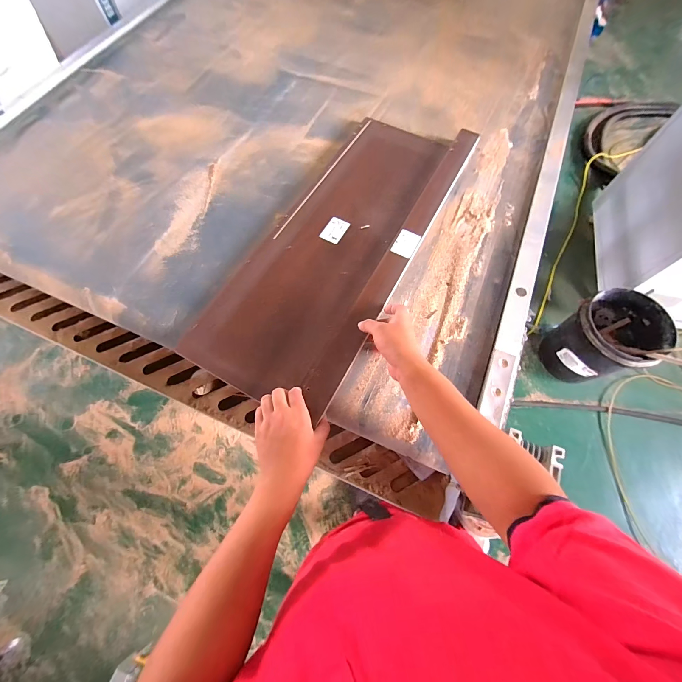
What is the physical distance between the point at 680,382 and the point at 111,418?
2894 mm

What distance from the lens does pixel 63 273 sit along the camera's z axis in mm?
633

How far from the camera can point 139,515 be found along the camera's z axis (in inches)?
51.99

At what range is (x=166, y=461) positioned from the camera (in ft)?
4.581

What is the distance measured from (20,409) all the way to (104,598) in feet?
3.126

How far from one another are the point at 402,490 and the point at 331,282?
16.79 inches

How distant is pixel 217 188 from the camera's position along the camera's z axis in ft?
2.359

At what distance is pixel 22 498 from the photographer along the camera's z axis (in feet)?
4.385

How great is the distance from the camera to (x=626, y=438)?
1445mm

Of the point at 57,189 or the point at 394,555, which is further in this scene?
the point at 57,189

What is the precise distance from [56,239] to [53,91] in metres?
0.542

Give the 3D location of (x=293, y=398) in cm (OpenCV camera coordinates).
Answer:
(-6.9, 8.5, 45.9)

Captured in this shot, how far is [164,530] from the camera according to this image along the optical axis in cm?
129.1

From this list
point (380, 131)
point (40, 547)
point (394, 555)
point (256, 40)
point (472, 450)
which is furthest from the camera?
point (40, 547)

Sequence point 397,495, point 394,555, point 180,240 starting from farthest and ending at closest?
1. point 180,240
2. point 397,495
3. point 394,555

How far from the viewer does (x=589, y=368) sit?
139.3 cm

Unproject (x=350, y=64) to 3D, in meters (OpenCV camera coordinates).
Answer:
(0.030, -0.831, 0.931)

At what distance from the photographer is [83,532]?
129.8 centimetres

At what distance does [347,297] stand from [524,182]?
0.540 m

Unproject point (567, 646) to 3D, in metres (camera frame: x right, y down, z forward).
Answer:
(0.136, 0.183, 0.184)

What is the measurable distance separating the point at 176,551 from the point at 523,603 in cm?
148.5

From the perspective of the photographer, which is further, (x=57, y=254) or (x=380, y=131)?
(x=380, y=131)

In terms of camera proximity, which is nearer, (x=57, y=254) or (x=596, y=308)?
(x=57, y=254)
